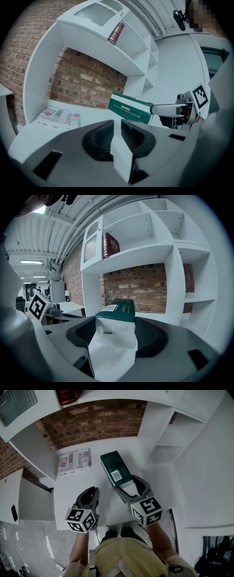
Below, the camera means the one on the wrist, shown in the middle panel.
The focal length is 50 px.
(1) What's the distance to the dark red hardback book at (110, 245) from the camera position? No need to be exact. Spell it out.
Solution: thirteen inches
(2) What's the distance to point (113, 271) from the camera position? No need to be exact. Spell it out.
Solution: twenty-six inches
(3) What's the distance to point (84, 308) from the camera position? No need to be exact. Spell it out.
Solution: forty inches
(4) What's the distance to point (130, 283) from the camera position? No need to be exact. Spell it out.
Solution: twenty-two inches
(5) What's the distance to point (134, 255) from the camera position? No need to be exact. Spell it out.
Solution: eleven inches
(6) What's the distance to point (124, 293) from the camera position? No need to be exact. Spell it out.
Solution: twenty-four inches
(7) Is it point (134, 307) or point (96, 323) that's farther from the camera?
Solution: point (134, 307)
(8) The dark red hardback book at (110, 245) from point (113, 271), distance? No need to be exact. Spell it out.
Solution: fourteen inches
